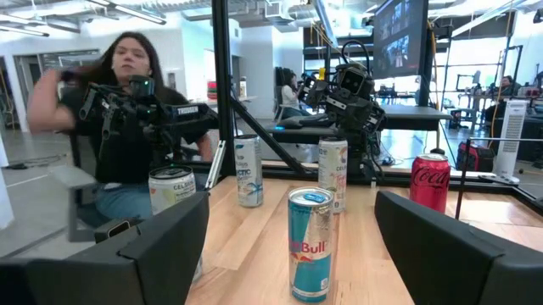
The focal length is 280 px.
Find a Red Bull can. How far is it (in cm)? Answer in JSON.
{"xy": [310, 244], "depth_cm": 31.3}
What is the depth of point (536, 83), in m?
3.655
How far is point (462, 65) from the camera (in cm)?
411.5
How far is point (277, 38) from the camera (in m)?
4.933
